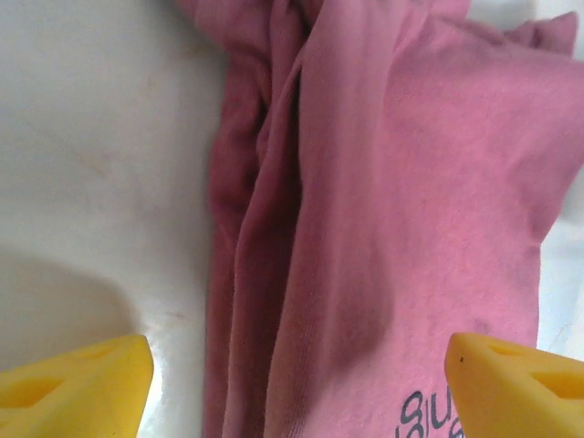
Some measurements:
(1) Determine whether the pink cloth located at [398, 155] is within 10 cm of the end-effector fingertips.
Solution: Yes.
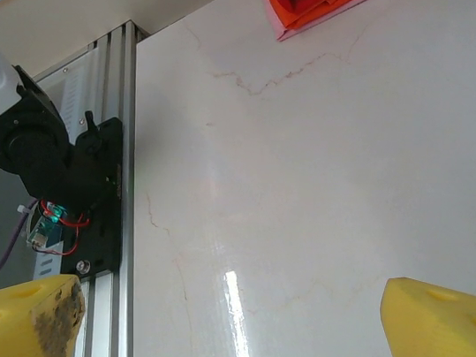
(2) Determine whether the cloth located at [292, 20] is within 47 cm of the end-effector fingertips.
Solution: Yes.
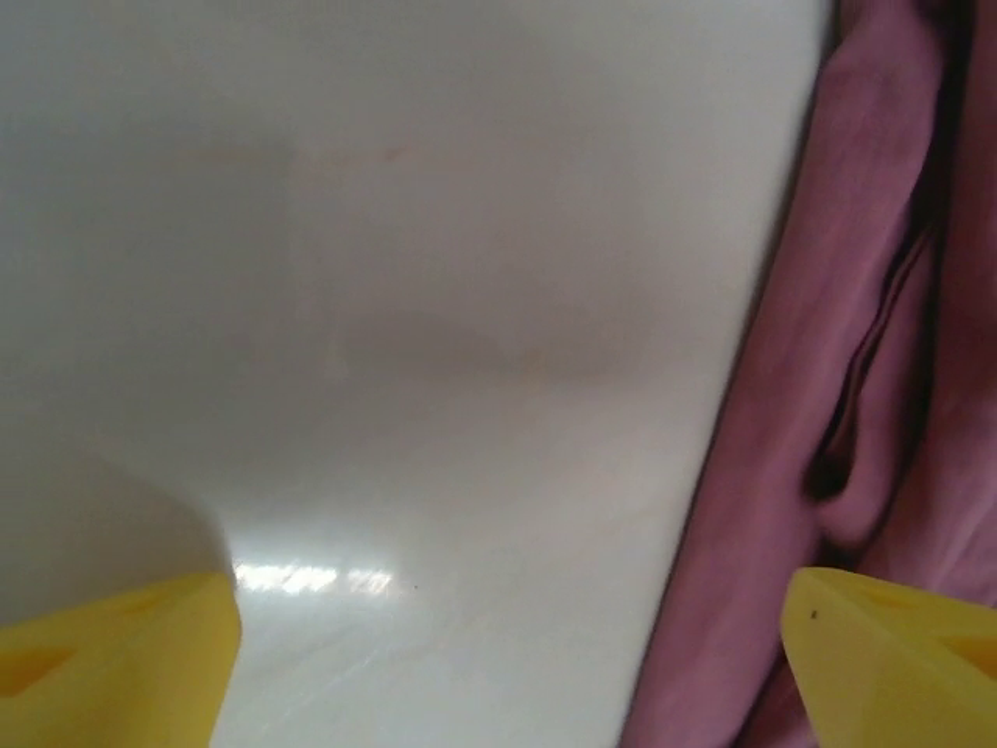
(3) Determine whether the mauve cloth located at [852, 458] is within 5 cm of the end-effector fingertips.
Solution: No.
